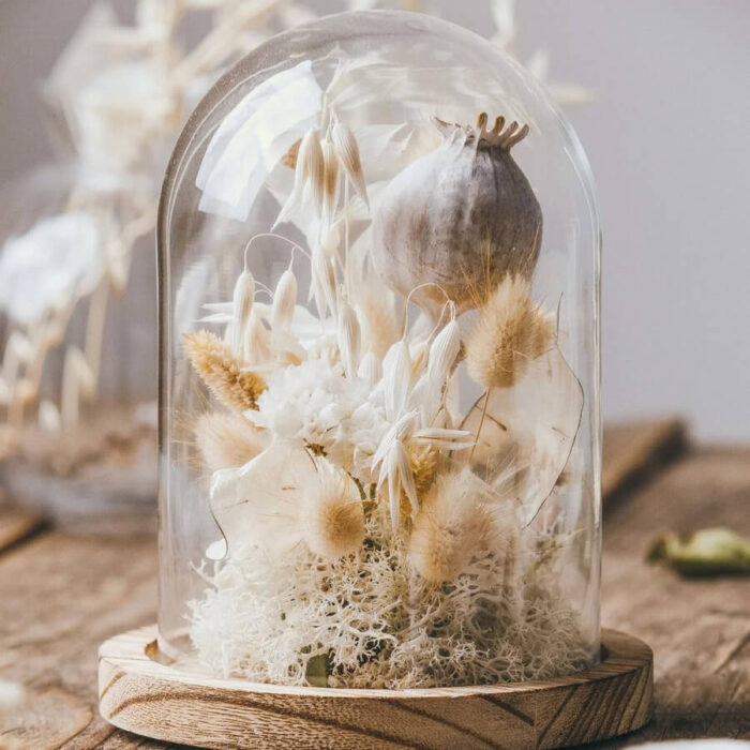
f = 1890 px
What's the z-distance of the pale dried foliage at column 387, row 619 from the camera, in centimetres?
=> 45.8 cm
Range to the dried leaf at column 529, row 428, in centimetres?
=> 48.0 cm
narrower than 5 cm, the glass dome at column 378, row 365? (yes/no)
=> No
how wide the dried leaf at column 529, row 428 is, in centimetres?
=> 2.7 cm
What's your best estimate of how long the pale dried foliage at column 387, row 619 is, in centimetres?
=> 9.4 cm
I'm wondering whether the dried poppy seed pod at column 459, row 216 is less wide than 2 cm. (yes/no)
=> No
